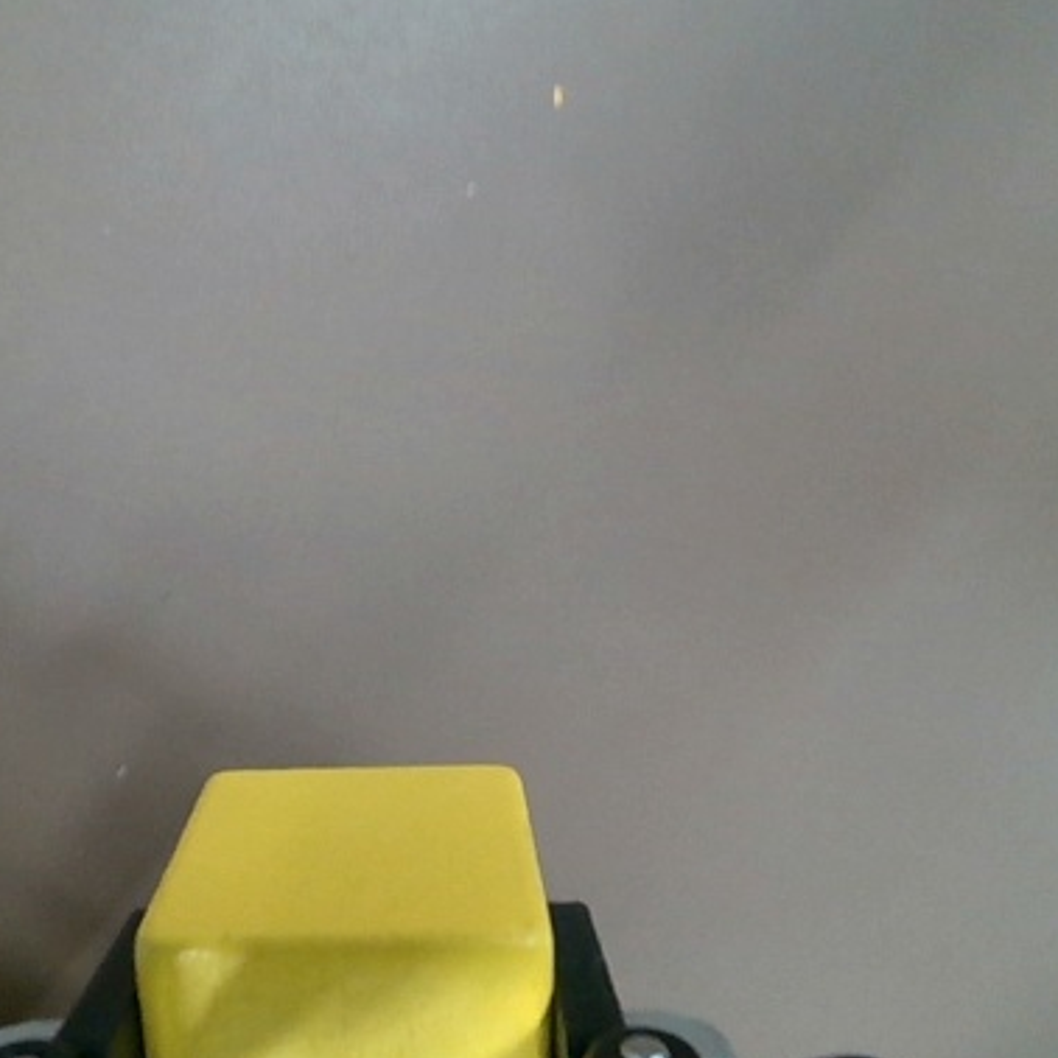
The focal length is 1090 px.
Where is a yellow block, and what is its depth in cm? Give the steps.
Position in the image: (345, 944)
Edges: (144, 999), (549, 999)
Size in pixels = 549 - 144 = 405 px
Physical size ~ 4.9 cm
Depth = focal length * physical size / size in pixels = 1090 * 4.9 / 405 = 13.2 cm
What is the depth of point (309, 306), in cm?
40.2
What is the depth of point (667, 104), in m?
0.399
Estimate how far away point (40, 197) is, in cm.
38.2
